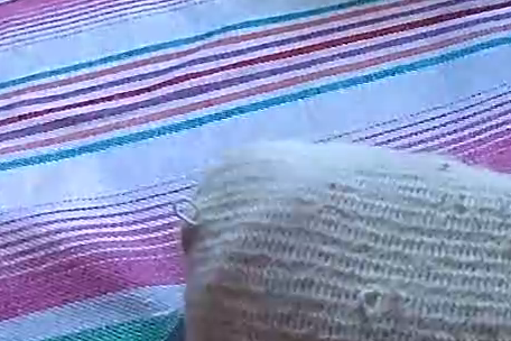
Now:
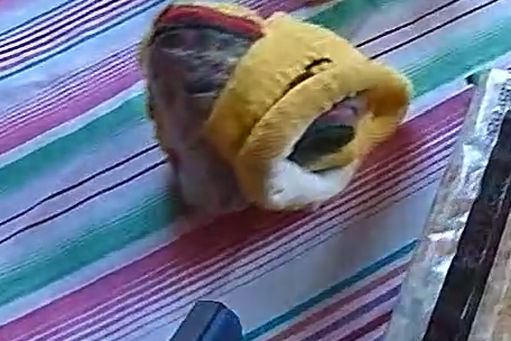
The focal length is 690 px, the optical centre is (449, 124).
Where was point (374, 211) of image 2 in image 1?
out of view
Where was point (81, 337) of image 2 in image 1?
out of view
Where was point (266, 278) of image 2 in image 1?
out of view
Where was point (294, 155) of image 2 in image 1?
out of view
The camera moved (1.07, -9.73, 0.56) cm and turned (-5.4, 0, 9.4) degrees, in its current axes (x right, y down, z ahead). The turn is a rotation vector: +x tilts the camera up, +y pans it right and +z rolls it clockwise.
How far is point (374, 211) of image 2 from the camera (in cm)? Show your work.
Match in image 1: out of view, so can't triangulate
Depth by eye ≈ 19.7 cm
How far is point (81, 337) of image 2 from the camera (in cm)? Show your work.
Match in image 1: out of view, so can't triangulate
Depth by eye ≈ 17.0 cm
